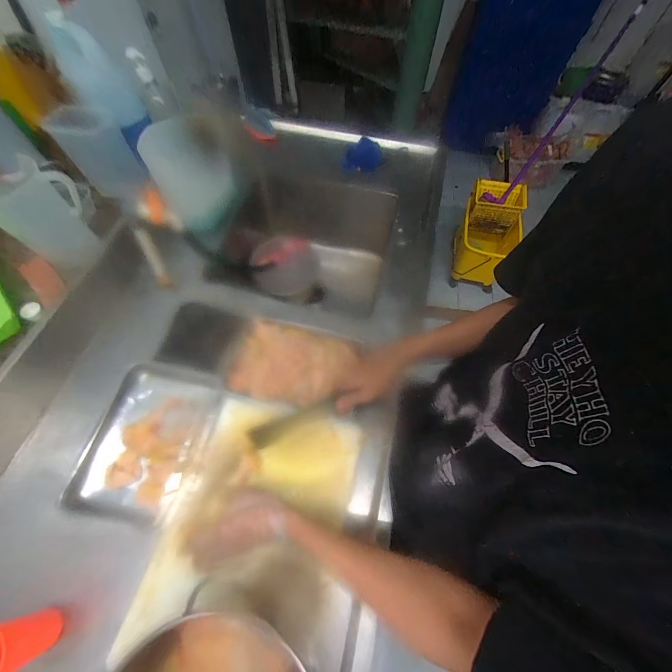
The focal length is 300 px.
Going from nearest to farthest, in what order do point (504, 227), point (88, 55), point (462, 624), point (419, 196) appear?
point (462, 624)
point (88, 55)
point (419, 196)
point (504, 227)

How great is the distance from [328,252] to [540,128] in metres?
2.001

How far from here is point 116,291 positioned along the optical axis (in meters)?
0.677

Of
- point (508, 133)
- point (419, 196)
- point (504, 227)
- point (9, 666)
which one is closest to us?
point (9, 666)

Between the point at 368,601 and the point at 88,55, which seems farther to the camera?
the point at 88,55

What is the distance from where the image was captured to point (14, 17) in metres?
0.864

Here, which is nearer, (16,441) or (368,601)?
(368,601)

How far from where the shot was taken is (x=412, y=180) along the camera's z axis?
1029 mm

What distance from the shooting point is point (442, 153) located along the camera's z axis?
3.267ft

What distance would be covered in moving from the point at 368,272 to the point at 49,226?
2.748 feet

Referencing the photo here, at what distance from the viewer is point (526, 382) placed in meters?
0.259

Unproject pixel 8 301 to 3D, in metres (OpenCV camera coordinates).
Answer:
(-0.723, -0.076, 0.671)

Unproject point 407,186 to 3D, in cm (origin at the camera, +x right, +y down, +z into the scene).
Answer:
(24.2, -50.9, 103.3)

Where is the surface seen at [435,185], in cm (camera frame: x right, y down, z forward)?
(34.8, -52.5, 106.2)

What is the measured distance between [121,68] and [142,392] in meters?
0.815

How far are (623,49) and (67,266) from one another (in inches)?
109.97

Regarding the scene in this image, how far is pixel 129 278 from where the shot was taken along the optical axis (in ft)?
2.292

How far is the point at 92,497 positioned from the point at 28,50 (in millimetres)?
1224

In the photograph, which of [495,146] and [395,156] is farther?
[495,146]

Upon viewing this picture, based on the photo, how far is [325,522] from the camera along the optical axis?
55.2cm

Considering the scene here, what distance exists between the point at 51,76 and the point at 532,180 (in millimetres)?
2314

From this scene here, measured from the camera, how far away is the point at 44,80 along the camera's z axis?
0.943m

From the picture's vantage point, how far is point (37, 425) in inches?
24.23
